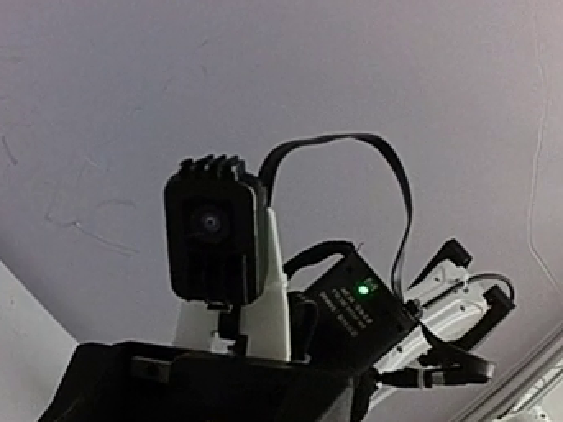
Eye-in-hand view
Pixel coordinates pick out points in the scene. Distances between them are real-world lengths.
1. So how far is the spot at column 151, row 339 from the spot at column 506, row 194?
About 20.9 inches
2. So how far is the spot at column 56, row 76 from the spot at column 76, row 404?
About 25.1 inches
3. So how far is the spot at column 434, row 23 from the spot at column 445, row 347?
About 16.8 inches
